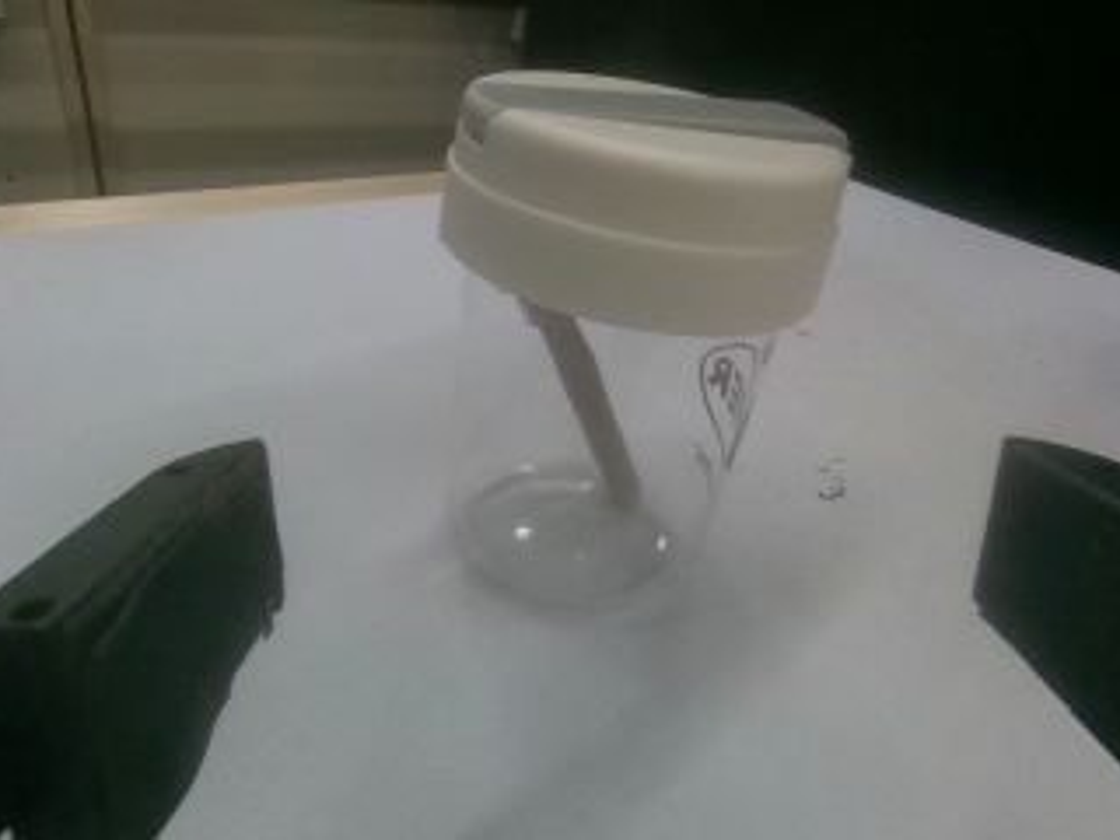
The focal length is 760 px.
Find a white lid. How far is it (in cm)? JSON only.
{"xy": [642, 197], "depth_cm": 12.3}
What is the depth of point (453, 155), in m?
0.148
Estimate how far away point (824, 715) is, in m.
0.178
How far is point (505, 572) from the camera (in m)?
0.189
